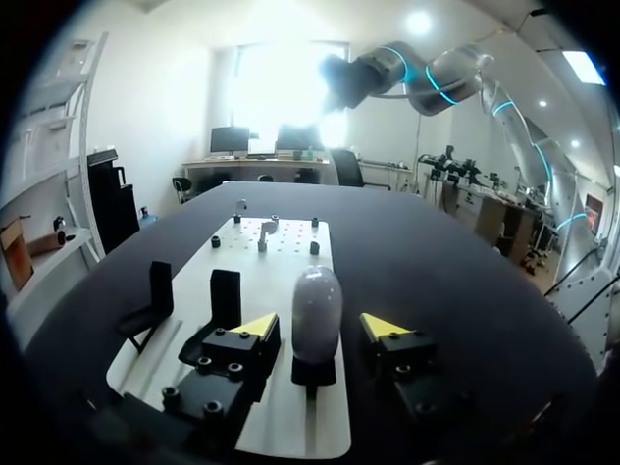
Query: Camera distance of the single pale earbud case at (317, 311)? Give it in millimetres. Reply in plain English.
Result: The z-distance from the camera to the single pale earbud case at (317, 311) is 84 millimetres.
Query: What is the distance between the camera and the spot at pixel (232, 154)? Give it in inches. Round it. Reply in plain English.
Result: Relative to the camera, the spot at pixel (232, 154) sits at a depth of 98 inches.
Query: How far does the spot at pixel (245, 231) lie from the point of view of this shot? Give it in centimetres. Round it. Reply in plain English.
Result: Along the camera's viewing axis, the spot at pixel (245, 231) is 28 centimetres out.
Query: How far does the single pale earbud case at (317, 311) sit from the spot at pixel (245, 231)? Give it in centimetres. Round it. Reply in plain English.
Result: Measured point to point, the spot at pixel (245, 231) and the single pale earbud case at (317, 311) are 22 centimetres apart.
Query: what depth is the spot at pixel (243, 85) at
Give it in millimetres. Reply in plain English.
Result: The depth of the spot at pixel (243, 85) is 2303 millimetres.
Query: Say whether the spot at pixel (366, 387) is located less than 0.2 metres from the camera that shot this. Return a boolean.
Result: True
